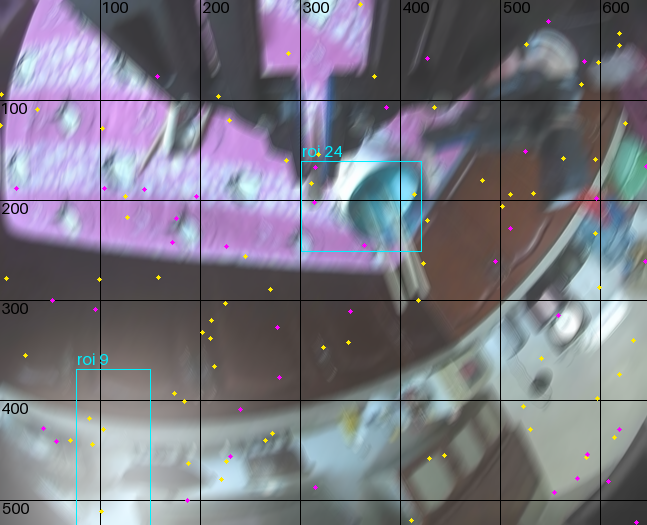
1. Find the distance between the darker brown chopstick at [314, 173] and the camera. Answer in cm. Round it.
11 cm
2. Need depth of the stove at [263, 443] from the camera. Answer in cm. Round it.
66 cm
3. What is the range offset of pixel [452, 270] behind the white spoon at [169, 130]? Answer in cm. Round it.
96 cm
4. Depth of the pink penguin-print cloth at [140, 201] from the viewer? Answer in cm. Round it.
28 cm
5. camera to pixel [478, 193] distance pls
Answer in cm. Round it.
111 cm
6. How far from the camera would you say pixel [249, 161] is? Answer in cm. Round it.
33 cm
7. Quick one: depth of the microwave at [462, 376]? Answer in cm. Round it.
114 cm
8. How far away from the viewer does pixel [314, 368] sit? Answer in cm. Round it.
74 cm
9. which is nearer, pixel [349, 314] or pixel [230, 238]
Pixel [230, 238]
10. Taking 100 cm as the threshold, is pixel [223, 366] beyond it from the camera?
No
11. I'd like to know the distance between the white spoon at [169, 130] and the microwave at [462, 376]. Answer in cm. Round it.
167 cm
